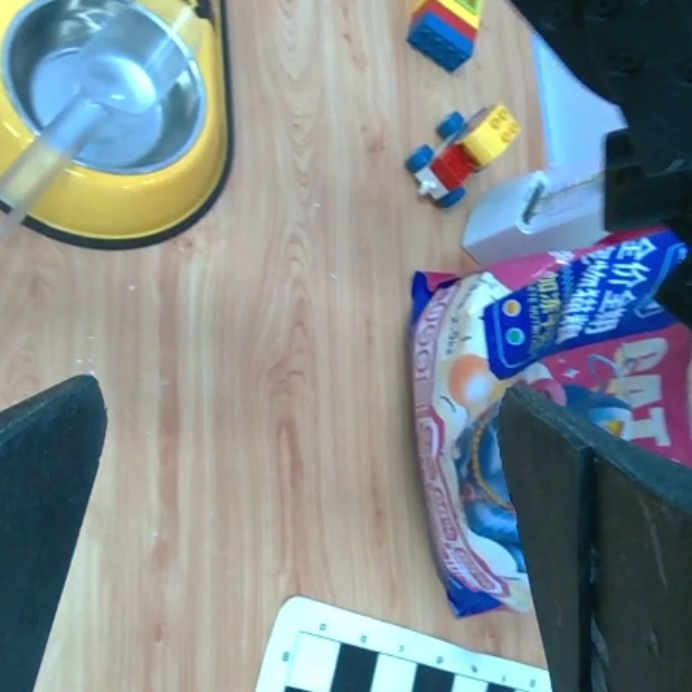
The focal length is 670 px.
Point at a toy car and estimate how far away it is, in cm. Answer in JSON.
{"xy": [475, 140], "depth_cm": 59.5}
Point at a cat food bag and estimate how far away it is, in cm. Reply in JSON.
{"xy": [553, 323], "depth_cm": 42.9}
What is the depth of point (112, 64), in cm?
45.9
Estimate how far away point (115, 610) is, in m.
0.43
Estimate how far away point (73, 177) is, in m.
0.44
